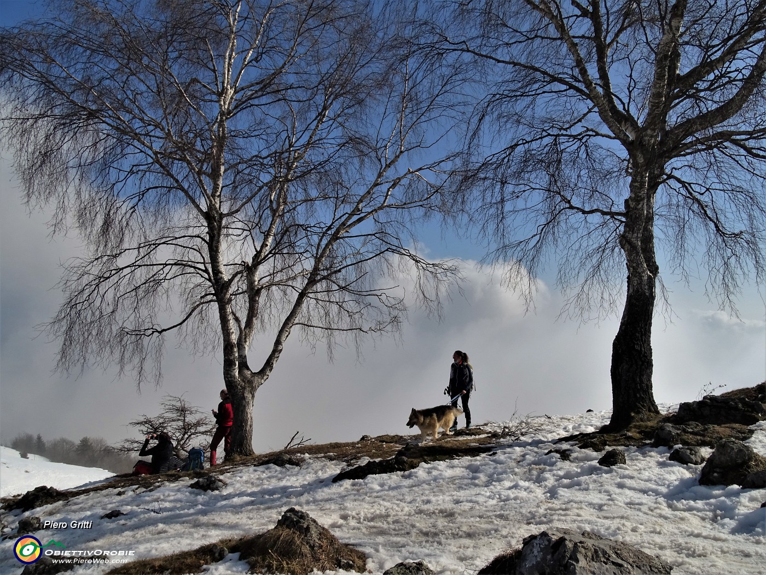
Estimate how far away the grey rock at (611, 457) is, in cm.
584.2
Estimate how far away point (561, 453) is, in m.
6.36
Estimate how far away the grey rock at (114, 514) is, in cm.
585.9
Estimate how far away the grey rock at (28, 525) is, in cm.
574.2
